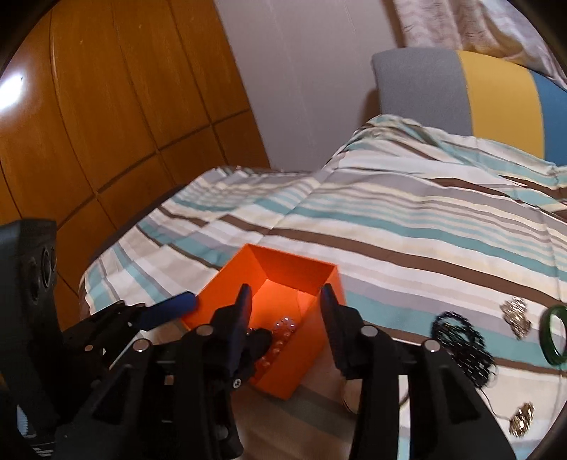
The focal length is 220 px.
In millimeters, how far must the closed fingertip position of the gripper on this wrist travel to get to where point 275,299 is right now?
91

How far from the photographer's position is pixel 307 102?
44.64 inches

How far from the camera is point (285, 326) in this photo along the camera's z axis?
7.27 inches

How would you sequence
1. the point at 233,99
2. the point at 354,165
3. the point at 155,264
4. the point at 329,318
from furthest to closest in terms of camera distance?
the point at 233,99 → the point at 354,165 → the point at 155,264 → the point at 329,318

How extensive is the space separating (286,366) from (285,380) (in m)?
0.013

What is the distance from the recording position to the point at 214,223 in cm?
35.6

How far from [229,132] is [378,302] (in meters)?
1.374

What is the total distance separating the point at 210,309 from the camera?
0.624 feet

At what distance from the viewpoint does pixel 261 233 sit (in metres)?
0.319

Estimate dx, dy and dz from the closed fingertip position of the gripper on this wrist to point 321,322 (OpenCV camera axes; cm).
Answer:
(2.7, 2.6, 2.1)

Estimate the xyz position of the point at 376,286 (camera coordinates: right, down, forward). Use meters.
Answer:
(0.092, 0.048, 0.196)

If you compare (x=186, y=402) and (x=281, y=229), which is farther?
(x=281, y=229)

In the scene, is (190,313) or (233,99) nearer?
(190,313)

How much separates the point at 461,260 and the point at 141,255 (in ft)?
1.761

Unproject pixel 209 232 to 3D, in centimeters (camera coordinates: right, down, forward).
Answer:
(-12.1, -0.9, 34.7)

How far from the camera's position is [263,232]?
0.320 meters

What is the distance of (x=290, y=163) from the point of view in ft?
5.035

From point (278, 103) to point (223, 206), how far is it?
1.143 m

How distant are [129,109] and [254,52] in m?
0.863

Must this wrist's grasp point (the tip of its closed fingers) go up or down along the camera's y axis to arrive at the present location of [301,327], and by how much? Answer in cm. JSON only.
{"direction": "down", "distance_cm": 2.2}

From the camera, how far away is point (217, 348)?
0.073 meters

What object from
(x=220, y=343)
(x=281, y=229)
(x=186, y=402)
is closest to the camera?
(x=186, y=402)

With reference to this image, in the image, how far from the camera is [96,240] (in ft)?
2.413

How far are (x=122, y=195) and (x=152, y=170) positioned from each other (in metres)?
0.201

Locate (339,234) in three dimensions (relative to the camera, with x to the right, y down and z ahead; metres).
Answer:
(0.070, -0.004, 0.265)

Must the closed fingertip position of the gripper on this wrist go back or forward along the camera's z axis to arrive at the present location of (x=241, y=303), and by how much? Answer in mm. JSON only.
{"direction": "back", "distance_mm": 28}

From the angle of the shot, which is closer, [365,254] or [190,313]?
[190,313]
